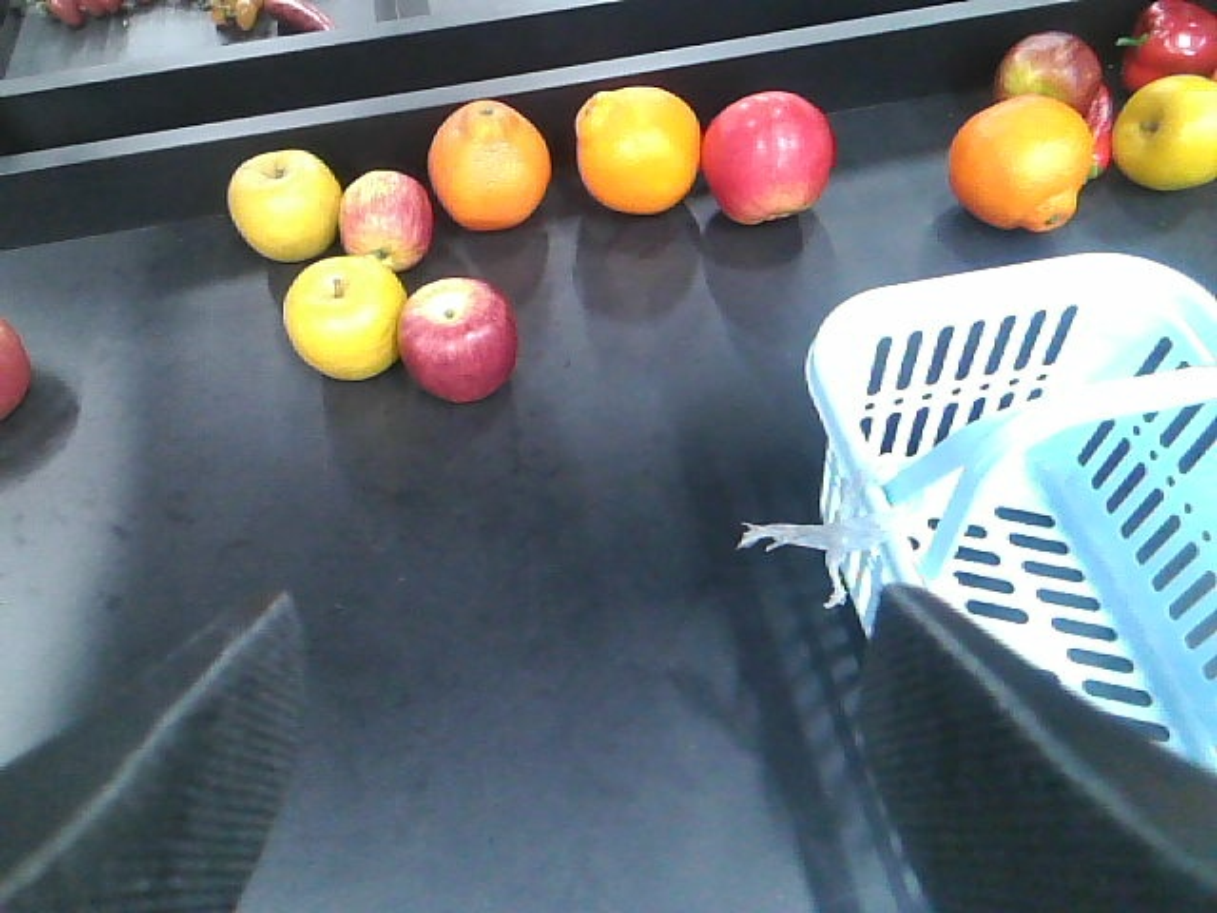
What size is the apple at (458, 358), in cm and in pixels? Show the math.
Real size ≈ 7.9 cm
Edges: (458, 278), (458, 402)
Size in the image = 402 - 278 = 124 px
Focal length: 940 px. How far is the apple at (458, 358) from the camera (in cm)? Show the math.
Distance from the camera = focal length · real size / size in the image = 940 · 7.9 / 124 = 59.9 cm
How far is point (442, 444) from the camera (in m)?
0.61
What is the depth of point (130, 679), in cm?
51.3
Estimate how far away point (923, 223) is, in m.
0.71
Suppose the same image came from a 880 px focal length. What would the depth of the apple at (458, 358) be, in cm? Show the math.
Distance from the camera = focal length · real size / size in the image = 880 · 7.9 / 124 = 56.1 cm
